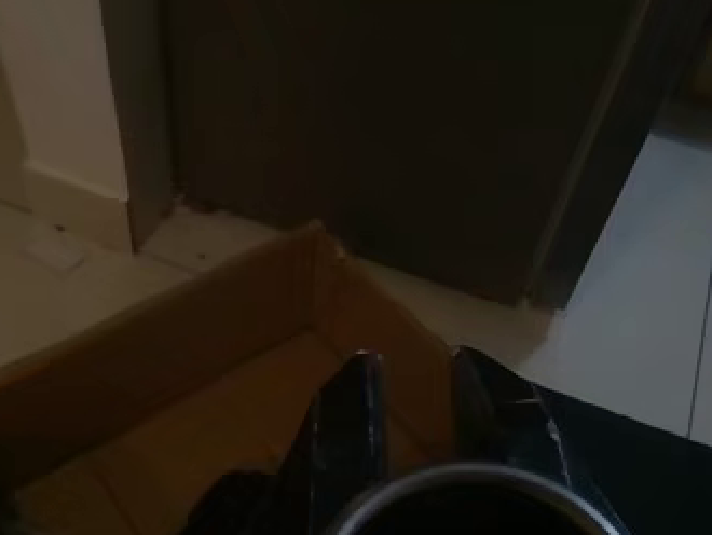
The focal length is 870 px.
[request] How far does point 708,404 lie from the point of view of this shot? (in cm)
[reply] Approx. 99.9 cm.
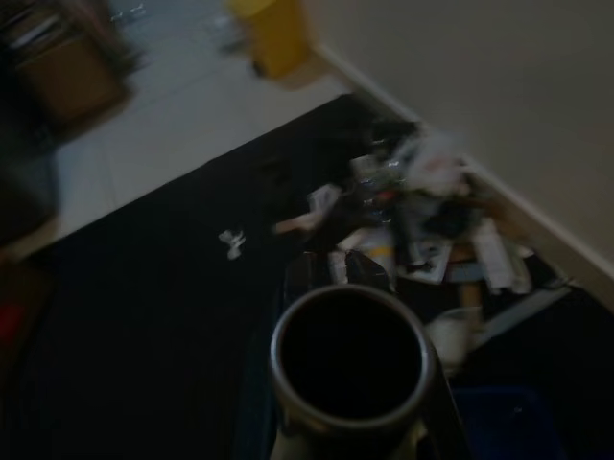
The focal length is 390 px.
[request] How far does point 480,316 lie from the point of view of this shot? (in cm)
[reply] Approx. 84.1 cm.
